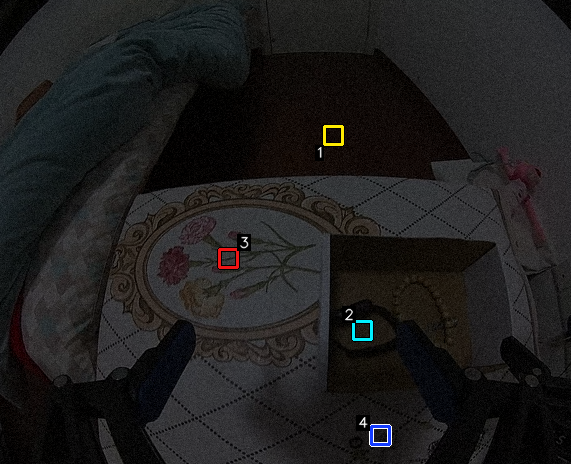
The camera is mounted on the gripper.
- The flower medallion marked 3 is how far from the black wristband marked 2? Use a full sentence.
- The distance from the black wristband marked 2 to the flower medallion marked 3 is 0.156 m.
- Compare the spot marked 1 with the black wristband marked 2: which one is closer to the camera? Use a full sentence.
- Comparing the spot marked 1 and the black wristband marked 2, the smaller distance from the camera belongs to the black wristband marked 2.
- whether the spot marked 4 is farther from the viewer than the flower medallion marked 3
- No.
